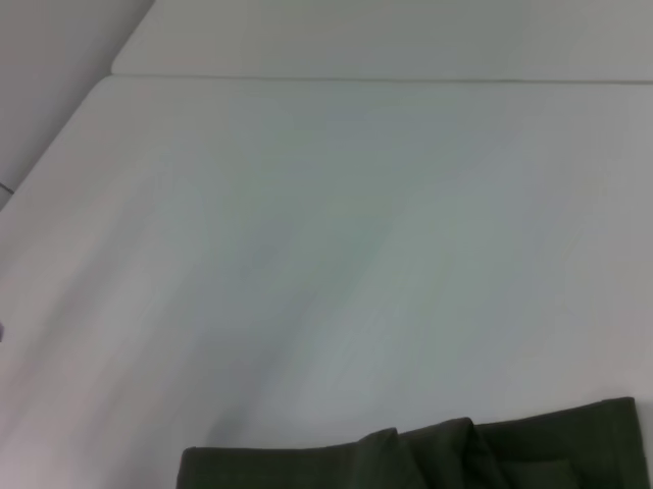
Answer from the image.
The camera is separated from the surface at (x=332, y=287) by 16.7 in.
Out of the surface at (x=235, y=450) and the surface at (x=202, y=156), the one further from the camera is the surface at (x=202, y=156).
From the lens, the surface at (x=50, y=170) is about 30.4 in away.
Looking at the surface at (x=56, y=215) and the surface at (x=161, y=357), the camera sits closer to the surface at (x=161, y=357).
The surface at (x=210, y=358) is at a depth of 17.7 in.
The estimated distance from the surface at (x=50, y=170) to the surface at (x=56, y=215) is 3.9 in.
